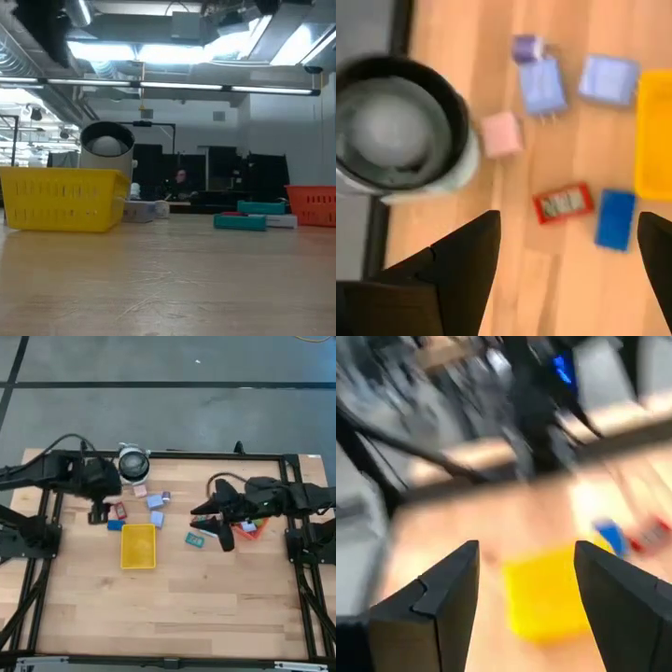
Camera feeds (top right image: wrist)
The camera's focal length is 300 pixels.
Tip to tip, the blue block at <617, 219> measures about 6.1 cm.
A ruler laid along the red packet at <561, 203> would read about 6.3 cm.
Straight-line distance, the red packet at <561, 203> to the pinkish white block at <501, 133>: 10.3 cm.
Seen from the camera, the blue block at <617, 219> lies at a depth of 31.4 cm.
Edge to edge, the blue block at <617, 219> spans 3.4 cm.
